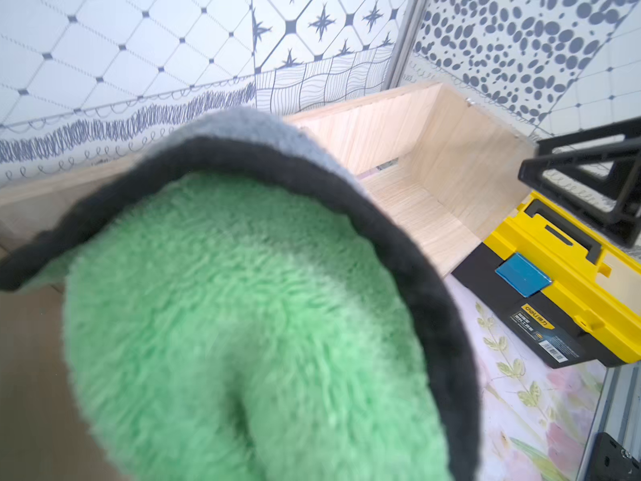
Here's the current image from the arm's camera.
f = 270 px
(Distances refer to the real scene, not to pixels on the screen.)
the spot at (101,298) / the spot at (358,157) distance: 10.8 in
depth at the spot at (460,19): 21.4 in
the spot at (26,64) vs the spot at (627,291) closest: the spot at (26,64)
more remote of the spot at (358,157) and the spot at (367,104): the spot at (358,157)
